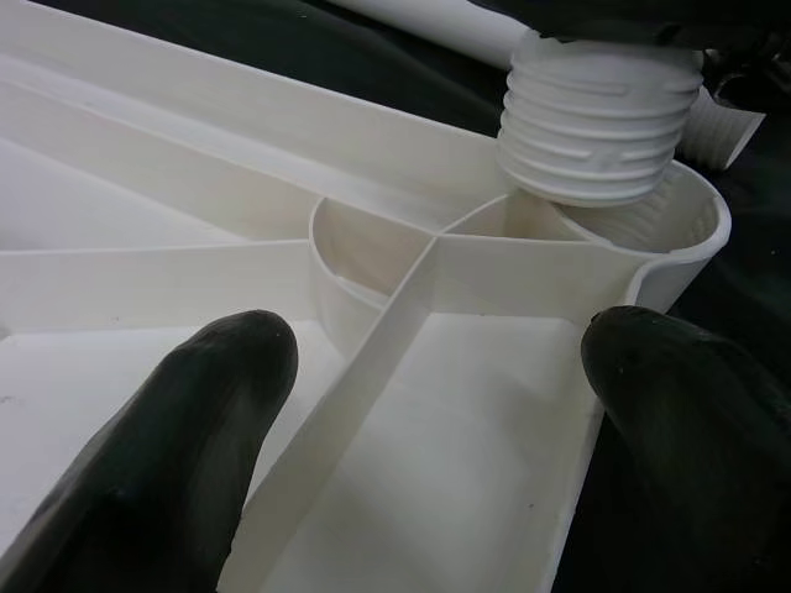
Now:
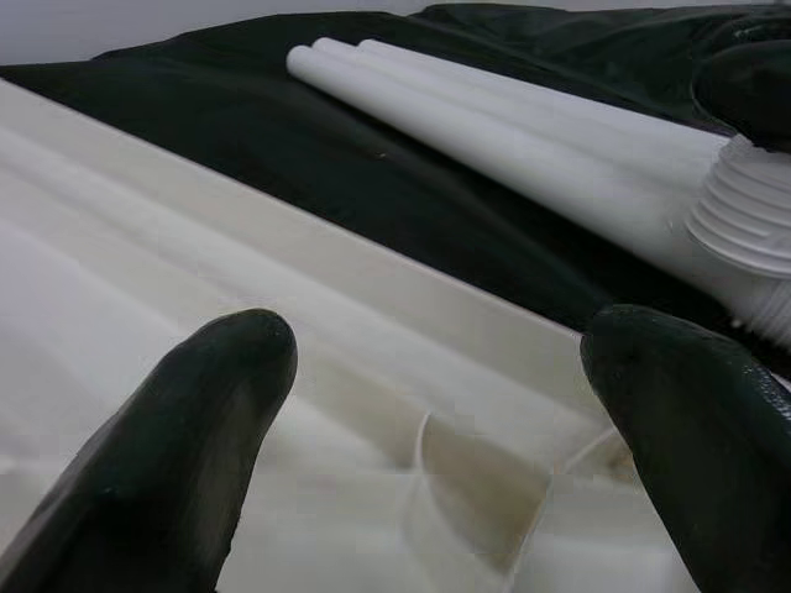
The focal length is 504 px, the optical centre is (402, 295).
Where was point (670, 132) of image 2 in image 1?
out of view
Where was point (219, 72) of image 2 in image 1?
out of view
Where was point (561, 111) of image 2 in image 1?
out of view
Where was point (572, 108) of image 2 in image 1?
out of view
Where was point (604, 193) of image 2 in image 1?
[498, 39]
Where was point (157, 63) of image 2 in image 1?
out of view
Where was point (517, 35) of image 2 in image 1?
out of view
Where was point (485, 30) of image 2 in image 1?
out of view
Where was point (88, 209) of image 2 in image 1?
out of view
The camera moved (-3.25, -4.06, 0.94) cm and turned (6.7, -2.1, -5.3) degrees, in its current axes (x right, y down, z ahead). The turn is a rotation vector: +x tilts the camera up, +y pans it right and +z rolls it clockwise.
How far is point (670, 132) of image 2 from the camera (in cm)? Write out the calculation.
Same point in image 1: out of view, so can't triangulate
Depth by eye ≈ 29.3 cm
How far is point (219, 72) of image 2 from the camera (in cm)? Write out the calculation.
Same point in image 1: out of view, so can't triangulate
Depth by eye ≈ 36.9 cm
